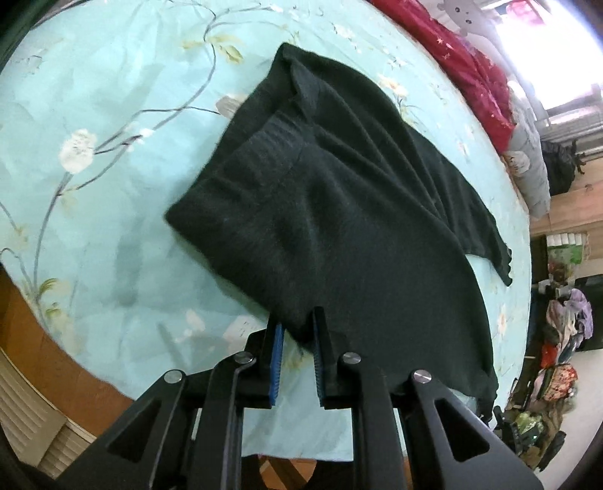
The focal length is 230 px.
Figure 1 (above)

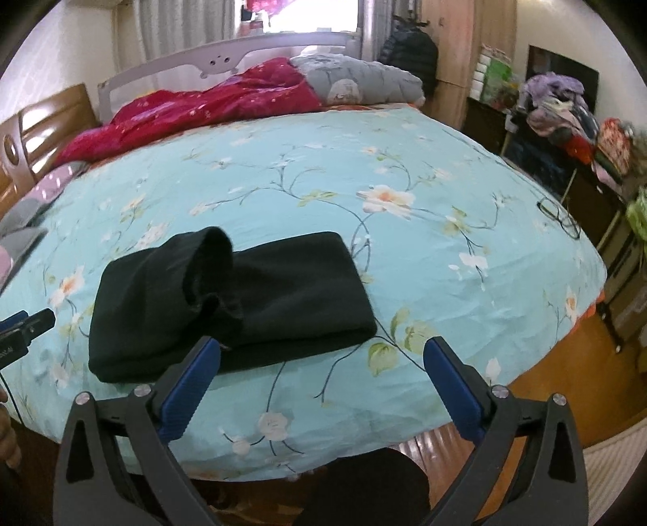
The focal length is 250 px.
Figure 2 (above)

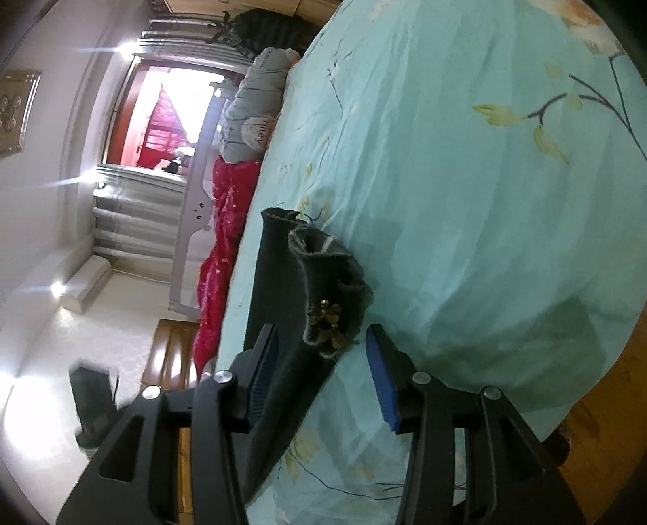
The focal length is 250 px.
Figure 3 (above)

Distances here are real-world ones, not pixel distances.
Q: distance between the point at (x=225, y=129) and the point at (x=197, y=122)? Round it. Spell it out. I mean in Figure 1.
Three centimetres
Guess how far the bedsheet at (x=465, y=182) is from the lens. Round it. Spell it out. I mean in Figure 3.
Seven centimetres
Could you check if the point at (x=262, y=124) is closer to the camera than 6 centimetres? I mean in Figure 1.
No
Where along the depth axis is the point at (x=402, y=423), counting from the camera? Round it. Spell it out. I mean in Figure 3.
Six centimetres
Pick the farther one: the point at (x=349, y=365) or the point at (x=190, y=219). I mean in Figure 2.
The point at (x=190, y=219)
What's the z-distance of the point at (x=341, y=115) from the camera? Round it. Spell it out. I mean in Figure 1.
Eighteen centimetres
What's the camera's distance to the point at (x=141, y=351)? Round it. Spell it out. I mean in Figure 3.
One hundred sixty-one centimetres
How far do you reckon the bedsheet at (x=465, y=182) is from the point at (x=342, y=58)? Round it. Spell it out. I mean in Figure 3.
Twenty-two centimetres
